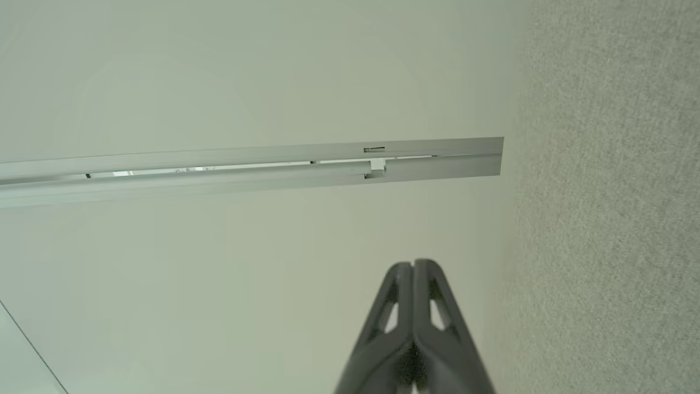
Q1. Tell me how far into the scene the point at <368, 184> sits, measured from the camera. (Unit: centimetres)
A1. 78.1 centimetres

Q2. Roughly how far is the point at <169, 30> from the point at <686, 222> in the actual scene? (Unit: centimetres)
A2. 69.0 centimetres

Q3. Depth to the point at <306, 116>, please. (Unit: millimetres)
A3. 728 millimetres

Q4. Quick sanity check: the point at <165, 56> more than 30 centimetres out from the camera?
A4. yep

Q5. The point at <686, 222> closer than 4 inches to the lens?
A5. nope

